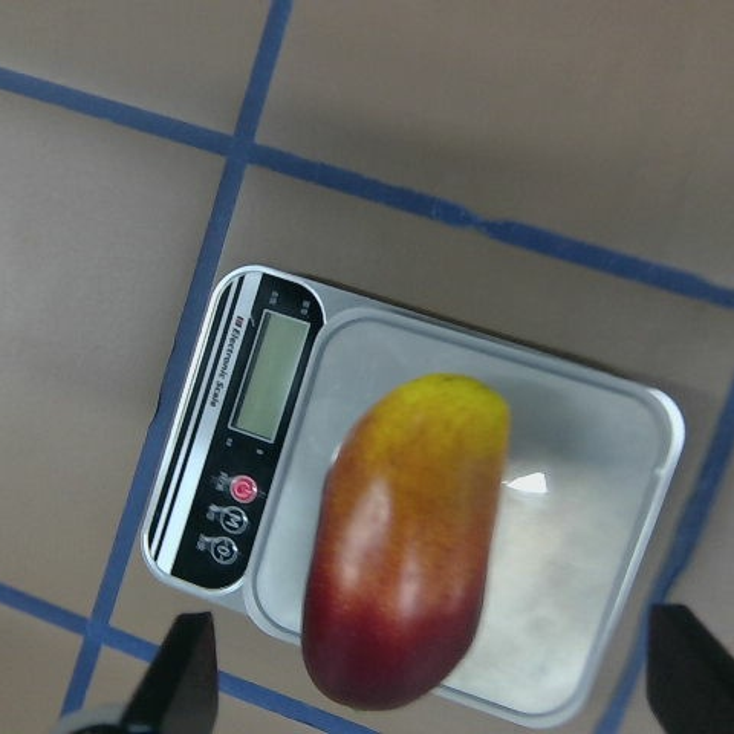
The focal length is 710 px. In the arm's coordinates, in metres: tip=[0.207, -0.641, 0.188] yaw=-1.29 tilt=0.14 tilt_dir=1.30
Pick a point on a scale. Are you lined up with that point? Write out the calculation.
Scale: pixel (591, 474)
Where the gripper would land: (443, 479)
Error right in the image ~ 0.064 m
Error up in the image ~ 0.005 m
Image right, in the arm's axes = (cos(yaw), sin(yaw)) = (cos(-1.29), sin(-1.29)) = (0.277, -0.961)
Image up, in the arm's axes = (-sin(yaw), cos(yaw)) = (0.961, 0.277)
Move = error right * image right + error up * image up = 0.064 * (0.277, -0.961) + 0.005 * (0.961, 0.277) = (0.023, -0.060) m
Goal = tip + move = (0.207, -0.641) + (0.023, -0.060) = (0.230, -0.701) m
Length of the move = sqrt(0.023**2 + (-0.060)**2) = 0.064 m
Lined up (within 0.02 m)? 0.064 >= 0.02, so no
